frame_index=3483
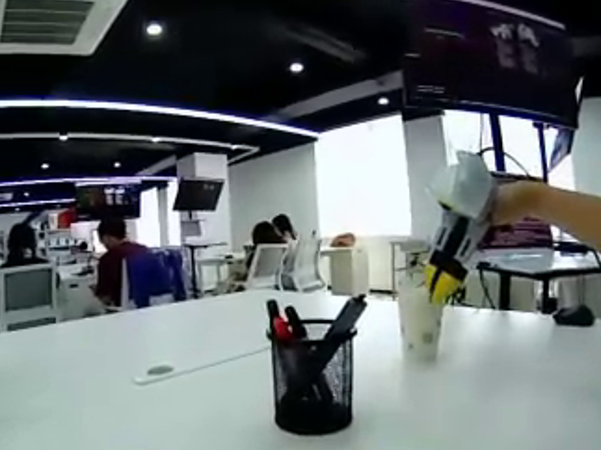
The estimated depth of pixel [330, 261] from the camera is 4700 mm.
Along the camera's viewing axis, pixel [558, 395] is 364 mm out.
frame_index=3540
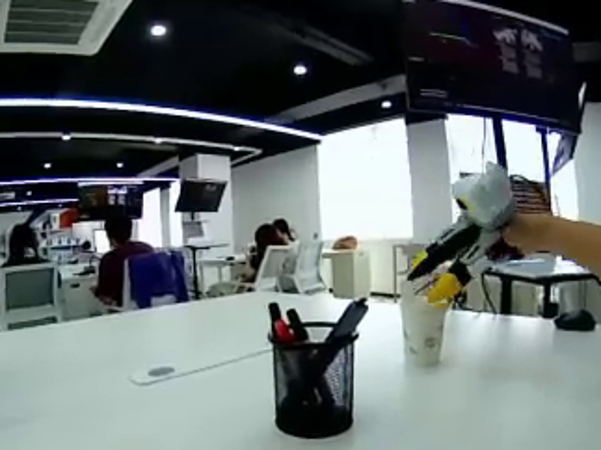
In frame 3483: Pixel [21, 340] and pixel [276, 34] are 3430 mm apart.
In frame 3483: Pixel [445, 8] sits 918 mm from the camera.
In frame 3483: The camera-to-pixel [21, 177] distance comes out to 5183 mm.
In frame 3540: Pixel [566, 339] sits 599 mm from the camera.
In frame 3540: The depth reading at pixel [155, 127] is 5132 mm.
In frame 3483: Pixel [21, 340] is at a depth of 693 mm.
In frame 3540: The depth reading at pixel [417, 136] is 4991 mm.
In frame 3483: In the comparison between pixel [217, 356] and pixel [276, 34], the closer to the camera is pixel [217, 356].
